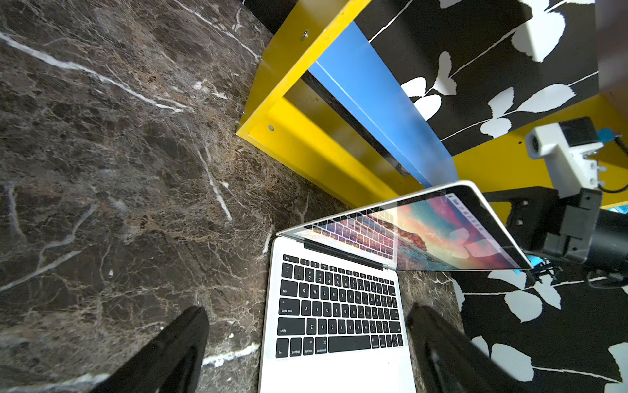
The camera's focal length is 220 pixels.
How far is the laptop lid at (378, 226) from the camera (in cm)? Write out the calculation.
Real span ≈ 20.2 cm
Edge pixels: (286, 229), (502, 224)
Apparent span = √((502 - 286)² + (229 - 224)²) = 216 px
Distance from the camera = focal length × real span / apparent span = 220 × 20.2 / 216 = 20.6 cm
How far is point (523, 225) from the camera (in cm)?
23.0
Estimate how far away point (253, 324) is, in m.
0.23
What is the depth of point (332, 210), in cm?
38.7
